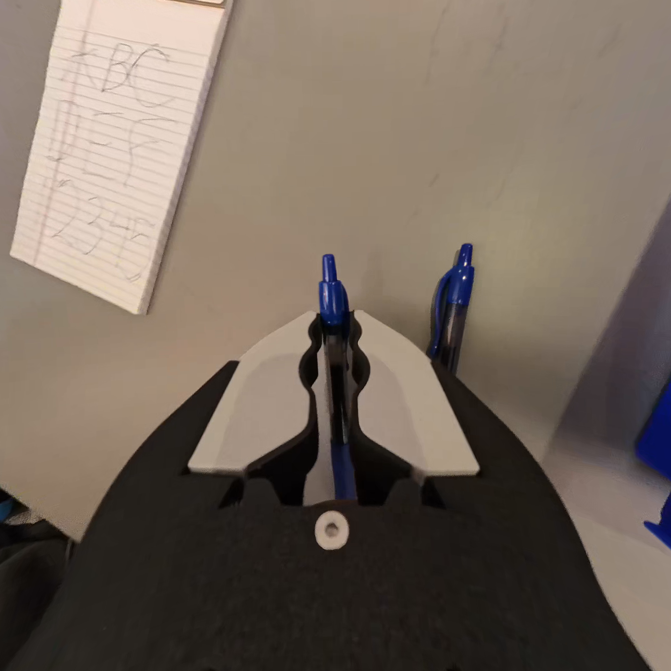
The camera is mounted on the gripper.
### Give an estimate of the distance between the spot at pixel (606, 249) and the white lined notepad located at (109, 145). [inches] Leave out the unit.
11

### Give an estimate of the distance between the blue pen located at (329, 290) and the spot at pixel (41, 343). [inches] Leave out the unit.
9

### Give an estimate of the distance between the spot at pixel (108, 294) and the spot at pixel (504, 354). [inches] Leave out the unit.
10

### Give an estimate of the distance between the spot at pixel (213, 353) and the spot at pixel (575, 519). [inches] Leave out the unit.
8

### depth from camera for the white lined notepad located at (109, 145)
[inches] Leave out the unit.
7

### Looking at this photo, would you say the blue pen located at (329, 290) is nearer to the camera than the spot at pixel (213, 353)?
yes

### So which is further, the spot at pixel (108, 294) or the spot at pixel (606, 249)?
spot at pixel (108, 294)

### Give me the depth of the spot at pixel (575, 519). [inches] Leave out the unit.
5

